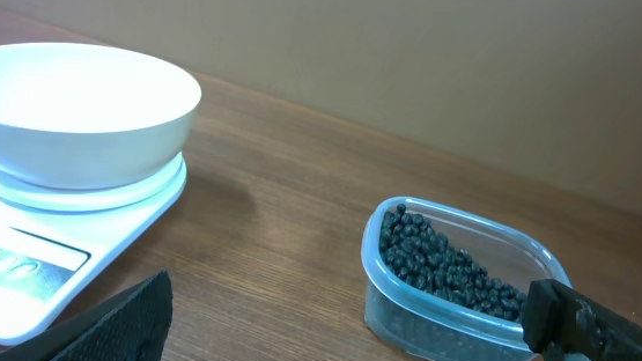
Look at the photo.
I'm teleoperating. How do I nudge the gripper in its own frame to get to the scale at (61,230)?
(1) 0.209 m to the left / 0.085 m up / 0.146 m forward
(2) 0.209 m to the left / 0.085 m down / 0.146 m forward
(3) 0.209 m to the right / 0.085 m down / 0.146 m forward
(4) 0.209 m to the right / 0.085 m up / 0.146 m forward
2
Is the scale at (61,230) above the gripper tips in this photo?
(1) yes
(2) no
1
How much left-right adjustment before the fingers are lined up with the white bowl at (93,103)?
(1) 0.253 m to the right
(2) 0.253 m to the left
2
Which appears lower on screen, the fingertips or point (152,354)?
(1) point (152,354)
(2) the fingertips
1
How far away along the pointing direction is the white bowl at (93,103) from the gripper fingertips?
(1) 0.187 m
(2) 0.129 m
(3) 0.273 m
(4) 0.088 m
3
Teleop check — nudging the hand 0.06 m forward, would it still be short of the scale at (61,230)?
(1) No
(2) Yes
2
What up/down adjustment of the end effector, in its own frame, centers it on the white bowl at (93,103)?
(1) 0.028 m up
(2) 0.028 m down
2
